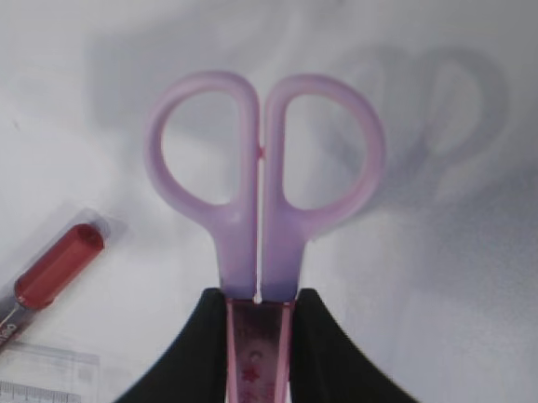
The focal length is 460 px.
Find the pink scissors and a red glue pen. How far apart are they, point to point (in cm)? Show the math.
Pink scissors: at (258, 329), depth ≈ 11.5 cm
Red glue pen: at (37, 288), depth ≈ 15.3 cm
Gap across the image ≈ 7.4 cm
Depth gap = 15.3 - 11.5 = 3.8 cm
Straight-line distance = √(gap across the image² + depth gap²) = √(7.4² + 3.8²) = 8.3 cm
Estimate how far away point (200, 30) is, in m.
0.129
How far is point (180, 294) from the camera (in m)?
0.164
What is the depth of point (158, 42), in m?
0.131
